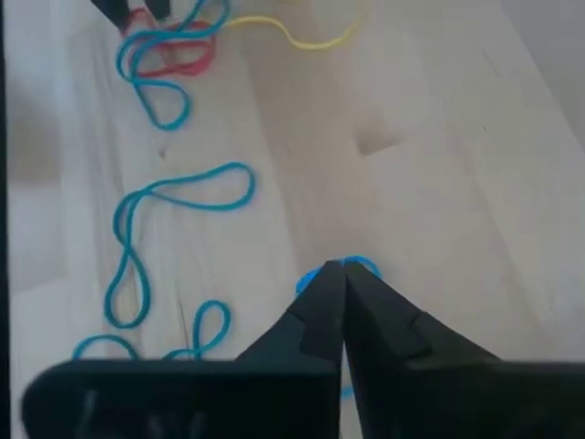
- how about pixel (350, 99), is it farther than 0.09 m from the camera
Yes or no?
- Yes.
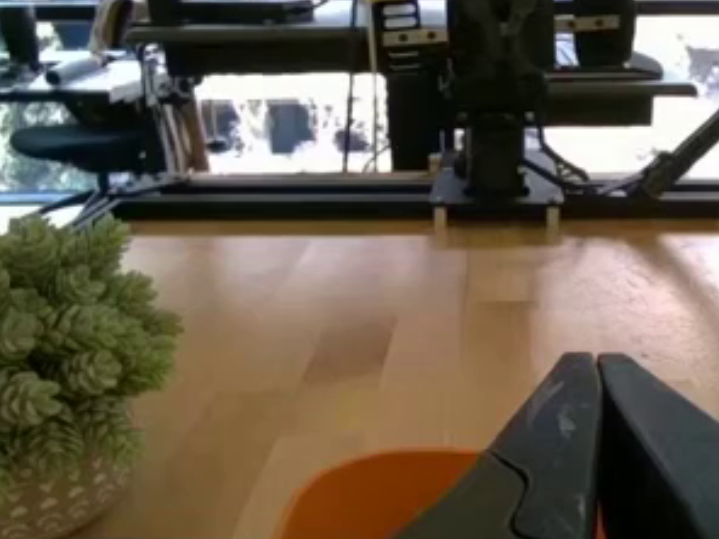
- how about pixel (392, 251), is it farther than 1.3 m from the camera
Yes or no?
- No.
